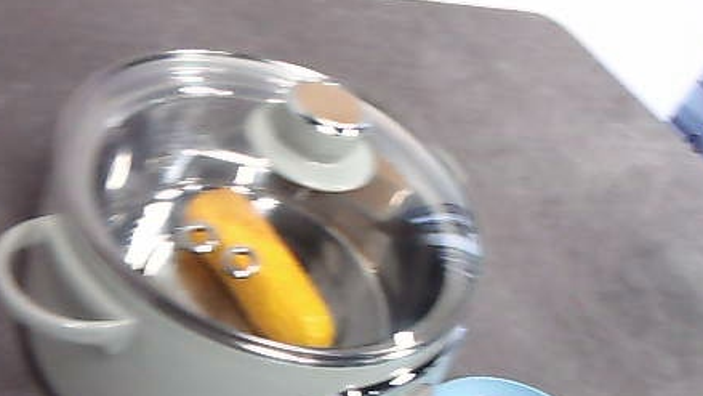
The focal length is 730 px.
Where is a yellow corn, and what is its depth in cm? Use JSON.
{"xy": [284, 308], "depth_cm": 42.3}
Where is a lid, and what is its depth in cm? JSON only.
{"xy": [273, 212], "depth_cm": 48.6}
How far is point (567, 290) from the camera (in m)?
0.692
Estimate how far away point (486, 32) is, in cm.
104.5
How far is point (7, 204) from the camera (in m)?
0.495
